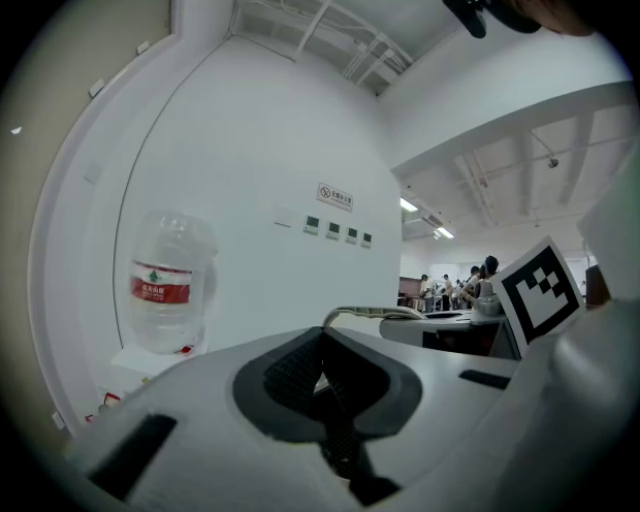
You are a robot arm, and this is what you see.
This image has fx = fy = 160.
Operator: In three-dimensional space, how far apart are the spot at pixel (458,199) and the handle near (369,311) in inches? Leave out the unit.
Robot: 196.0
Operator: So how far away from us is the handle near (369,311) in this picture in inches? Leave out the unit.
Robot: 7.5
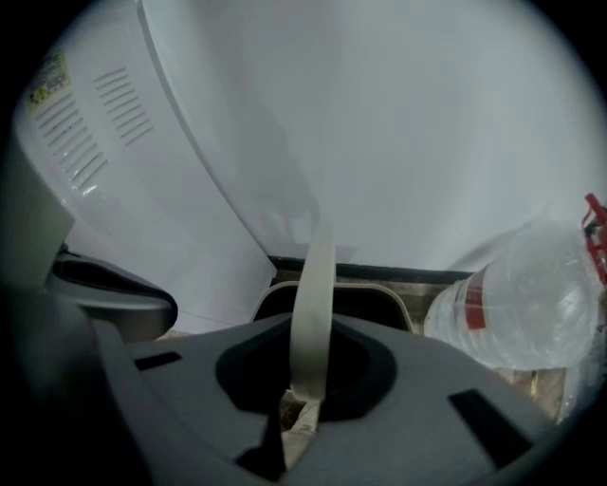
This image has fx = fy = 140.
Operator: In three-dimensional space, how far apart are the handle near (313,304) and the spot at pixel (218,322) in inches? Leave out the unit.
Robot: 13.1
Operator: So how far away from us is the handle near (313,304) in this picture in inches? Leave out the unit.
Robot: 3.2
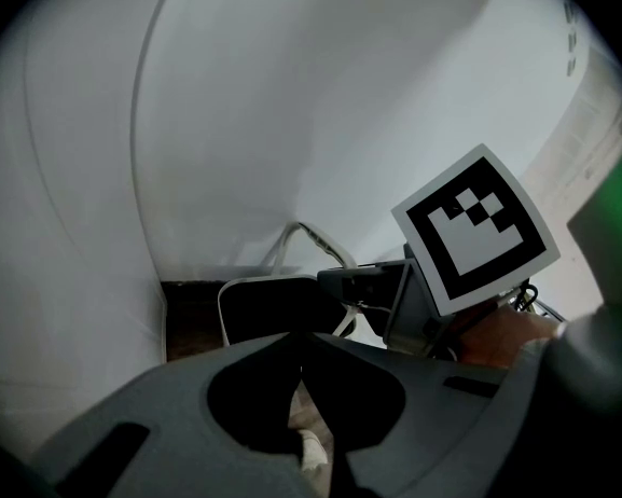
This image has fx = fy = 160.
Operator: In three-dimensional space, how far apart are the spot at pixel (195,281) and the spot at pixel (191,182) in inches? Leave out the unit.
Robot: 9.9
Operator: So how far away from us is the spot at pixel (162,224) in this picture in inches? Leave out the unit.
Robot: 7.0
